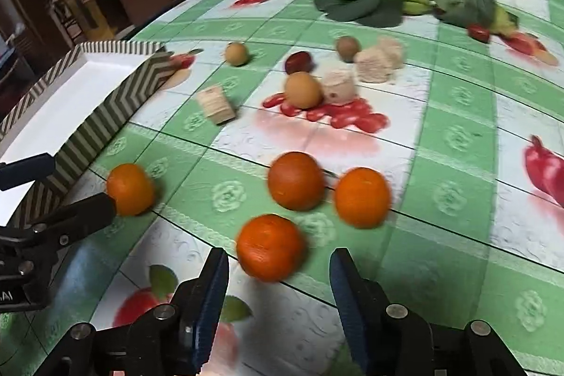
Suppose a depth sensor's output is colored so far things are bright and near things are dark. Which of the orange seen at (270, 244) or the red fruit seen at (278, 98) shows up darker?
the orange
A robot ignoring depth compares the image sizes of the orange seen at (270, 244) and the red fruit seen at (278, 98). Would it underestimate or overestimate the true size of the red fruit seen at (278, 98) relative to the orange seen at (270, 244)?
underestimate
